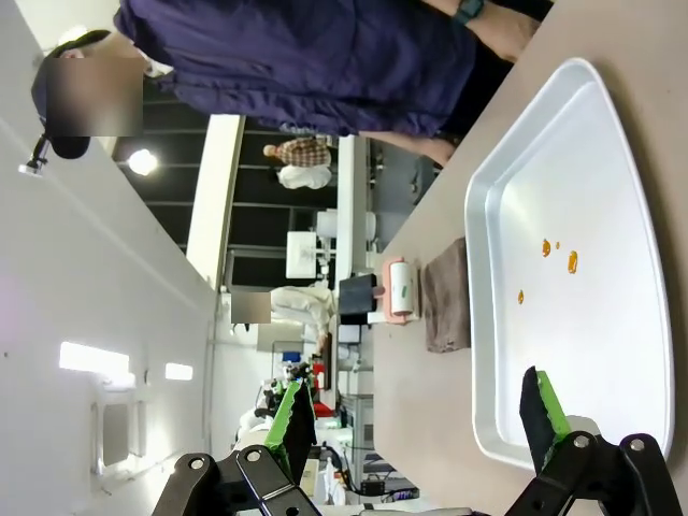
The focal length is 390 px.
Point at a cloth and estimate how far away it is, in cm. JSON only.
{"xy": [445, 274], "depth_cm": 61.9}
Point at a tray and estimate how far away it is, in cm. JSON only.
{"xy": [560, 182], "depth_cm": 33.4}
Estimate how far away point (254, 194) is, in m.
6.43
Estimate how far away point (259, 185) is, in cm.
645.7
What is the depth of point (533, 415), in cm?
10.9
